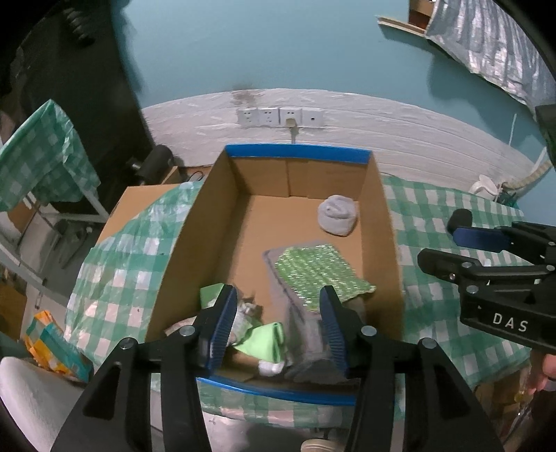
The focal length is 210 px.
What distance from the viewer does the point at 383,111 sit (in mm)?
633

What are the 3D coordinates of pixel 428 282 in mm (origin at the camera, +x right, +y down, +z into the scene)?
(241, 76, 269)

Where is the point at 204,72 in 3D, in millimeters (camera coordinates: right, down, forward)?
(-276, -620, 608)

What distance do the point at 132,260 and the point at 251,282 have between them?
0.240 meters

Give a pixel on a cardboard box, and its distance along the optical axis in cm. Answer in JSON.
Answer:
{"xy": [208, 222], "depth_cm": 28.4}

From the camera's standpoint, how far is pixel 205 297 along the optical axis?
26.3 cm

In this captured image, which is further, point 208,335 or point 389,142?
point 389,142

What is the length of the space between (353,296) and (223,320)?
0.139 m

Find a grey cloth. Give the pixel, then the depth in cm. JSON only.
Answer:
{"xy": [309, 337], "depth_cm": 15.2}

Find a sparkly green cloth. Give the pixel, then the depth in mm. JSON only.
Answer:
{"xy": [312, 274], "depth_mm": 224}

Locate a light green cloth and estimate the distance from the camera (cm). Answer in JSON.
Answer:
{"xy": [263, 342], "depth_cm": 19.8}

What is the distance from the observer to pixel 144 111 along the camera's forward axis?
0.755 metres

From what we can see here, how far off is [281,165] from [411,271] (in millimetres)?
261

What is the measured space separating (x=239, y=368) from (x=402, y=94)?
904 mm

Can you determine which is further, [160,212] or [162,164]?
[162,164]

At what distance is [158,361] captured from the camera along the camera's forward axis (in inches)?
2.39

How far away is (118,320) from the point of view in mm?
270

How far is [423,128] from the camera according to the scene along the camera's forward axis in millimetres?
630

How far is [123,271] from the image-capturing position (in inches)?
12.72

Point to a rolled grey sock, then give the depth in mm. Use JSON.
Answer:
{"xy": [337, 216], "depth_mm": 299}

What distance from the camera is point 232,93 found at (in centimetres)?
68.2

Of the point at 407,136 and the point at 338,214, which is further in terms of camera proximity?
the point at 407,136
